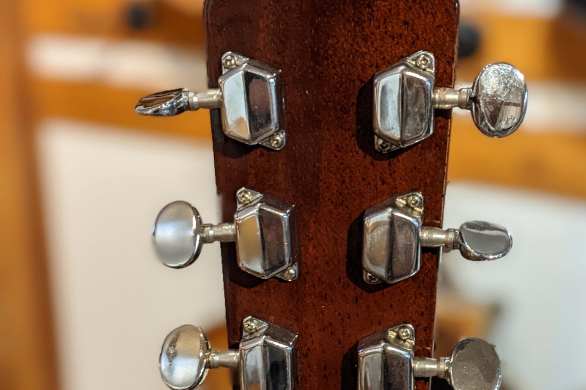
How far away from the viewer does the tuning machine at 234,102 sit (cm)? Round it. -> About 39cm.
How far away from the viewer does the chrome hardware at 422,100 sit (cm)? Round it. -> About 38cm.
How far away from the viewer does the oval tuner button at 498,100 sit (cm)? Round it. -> About 37cm.
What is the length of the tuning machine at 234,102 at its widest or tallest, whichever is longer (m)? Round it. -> About 0.04m.
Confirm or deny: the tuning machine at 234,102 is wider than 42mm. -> Nope.
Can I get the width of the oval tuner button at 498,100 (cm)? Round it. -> About 2cm.
